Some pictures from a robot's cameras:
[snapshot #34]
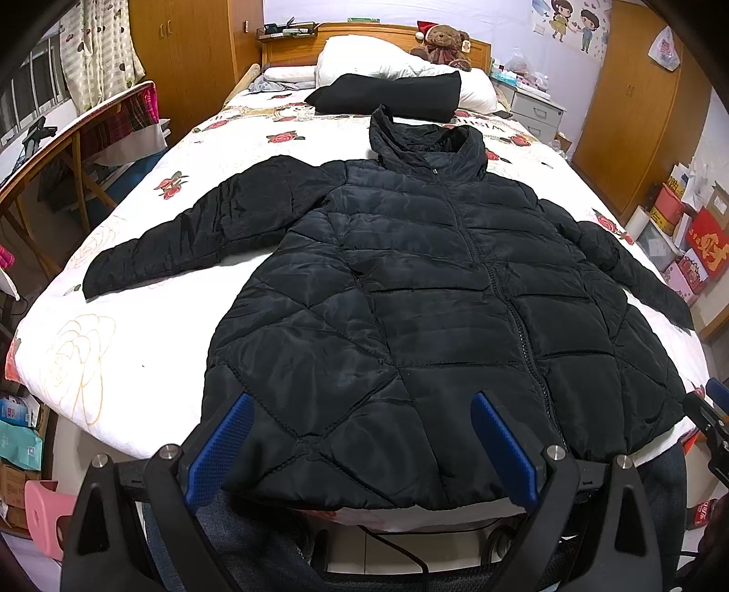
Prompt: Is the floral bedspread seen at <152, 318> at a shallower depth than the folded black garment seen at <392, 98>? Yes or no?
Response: Yes.

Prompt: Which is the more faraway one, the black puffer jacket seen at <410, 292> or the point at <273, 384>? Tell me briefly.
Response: That would be the black puffer jacket seen at <410, 292>.

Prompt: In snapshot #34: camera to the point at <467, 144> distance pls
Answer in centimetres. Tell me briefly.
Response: It's about 45.3 cm away.

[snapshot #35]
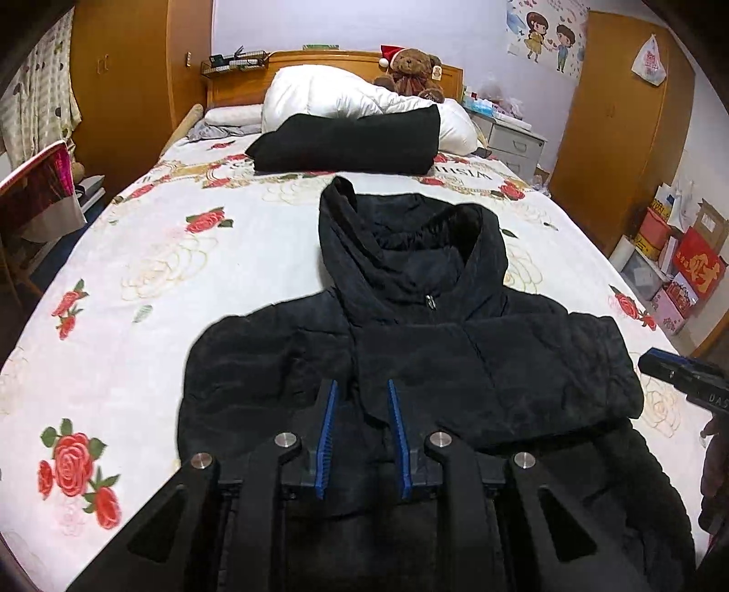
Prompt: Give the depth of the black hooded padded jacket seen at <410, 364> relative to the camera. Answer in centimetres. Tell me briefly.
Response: I'd estimate 22.2 cm.

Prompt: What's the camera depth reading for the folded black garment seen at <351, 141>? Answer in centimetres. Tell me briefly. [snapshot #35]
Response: I'd say 64.2 cm.

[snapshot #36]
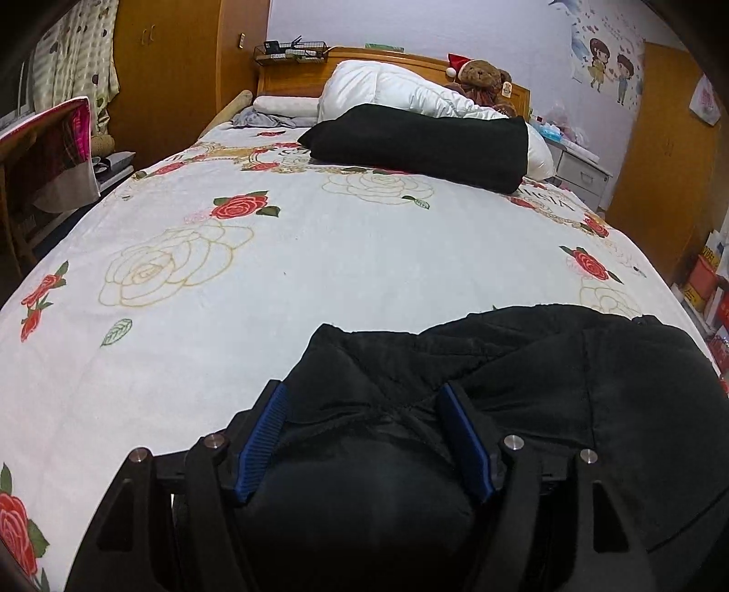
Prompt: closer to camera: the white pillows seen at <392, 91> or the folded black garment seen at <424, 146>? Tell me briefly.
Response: The folded black garment is nearer the lens.

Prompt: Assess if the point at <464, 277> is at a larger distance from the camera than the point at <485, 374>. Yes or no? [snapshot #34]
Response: Yes.

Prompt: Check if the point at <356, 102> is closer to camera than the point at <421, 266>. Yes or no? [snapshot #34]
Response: No.

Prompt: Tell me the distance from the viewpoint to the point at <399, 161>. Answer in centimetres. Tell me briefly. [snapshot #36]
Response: Around 52.4 cm.

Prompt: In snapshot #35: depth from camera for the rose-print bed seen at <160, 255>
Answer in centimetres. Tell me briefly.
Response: About 40.3 cm from the camera.

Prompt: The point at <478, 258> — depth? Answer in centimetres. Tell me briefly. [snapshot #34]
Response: That's 29.4 cm.

